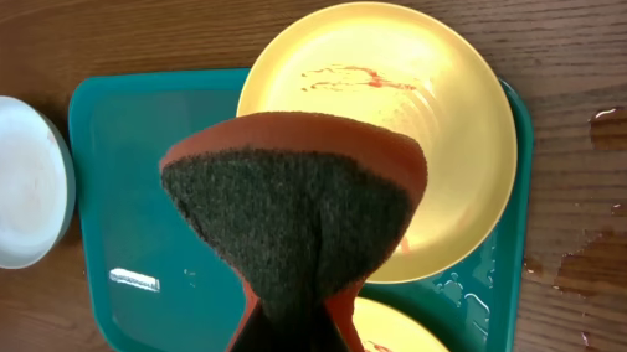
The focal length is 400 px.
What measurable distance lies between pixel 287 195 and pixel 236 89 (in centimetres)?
26.5

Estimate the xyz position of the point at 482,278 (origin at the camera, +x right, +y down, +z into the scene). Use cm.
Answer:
(11.2, 6.8, 27.6)

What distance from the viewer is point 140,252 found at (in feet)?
1.343

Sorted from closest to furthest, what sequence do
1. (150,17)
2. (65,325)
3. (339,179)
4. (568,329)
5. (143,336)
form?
(339,179) < (568,329) < (150,17) < (143,336) < (65,325)

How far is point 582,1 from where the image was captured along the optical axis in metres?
0.229

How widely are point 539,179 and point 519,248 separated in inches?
1.74

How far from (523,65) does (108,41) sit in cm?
35.4

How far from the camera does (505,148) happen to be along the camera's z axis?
9.20 inches

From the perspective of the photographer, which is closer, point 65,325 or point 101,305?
point 101,305

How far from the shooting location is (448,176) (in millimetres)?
262

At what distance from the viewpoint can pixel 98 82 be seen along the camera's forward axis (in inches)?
14.61

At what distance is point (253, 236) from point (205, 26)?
29.6 cm

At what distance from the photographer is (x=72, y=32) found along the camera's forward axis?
39.4 centimetres

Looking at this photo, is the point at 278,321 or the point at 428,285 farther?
the point at 428,285

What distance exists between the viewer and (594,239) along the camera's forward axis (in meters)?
0.248

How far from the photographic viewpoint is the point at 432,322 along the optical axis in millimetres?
296

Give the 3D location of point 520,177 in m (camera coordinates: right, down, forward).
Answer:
(0.121, 0.001, 0.243)

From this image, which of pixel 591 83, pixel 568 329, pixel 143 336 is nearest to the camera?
pixel 591 83

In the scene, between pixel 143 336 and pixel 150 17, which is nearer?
pixel 150 17

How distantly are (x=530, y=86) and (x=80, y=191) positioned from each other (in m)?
0.421

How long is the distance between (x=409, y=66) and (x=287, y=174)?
0.196 metres

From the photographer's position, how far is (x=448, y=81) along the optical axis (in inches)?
9.42

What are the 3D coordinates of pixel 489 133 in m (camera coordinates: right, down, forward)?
(0.101, -0.025, 0.237)
